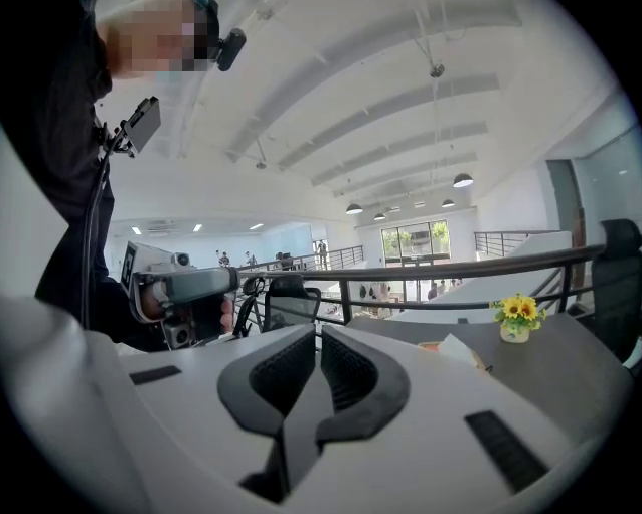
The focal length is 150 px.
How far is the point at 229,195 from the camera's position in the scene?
3.050 m

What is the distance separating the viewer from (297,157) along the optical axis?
353.4cm

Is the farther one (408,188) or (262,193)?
(408,188)

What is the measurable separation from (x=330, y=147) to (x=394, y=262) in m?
5.139

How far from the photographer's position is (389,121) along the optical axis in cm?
245.8

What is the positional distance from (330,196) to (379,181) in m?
1.928

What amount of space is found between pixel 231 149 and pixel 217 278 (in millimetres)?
3903

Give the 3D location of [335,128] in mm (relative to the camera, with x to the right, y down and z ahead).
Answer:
(334, -2867, 2762)

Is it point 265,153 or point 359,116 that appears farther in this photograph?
point 265,153

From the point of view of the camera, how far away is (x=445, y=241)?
17.598 ft

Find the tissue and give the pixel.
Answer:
(457, 350)

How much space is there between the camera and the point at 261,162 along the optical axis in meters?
2.444

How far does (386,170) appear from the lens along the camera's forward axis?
4447 mm

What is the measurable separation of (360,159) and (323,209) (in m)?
2.164

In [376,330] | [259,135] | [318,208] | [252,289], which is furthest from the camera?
[318,208]

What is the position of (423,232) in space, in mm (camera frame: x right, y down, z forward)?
(4298, -1001, 5666)

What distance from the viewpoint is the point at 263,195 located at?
3693mm

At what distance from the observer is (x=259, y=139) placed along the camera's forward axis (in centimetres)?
257.4
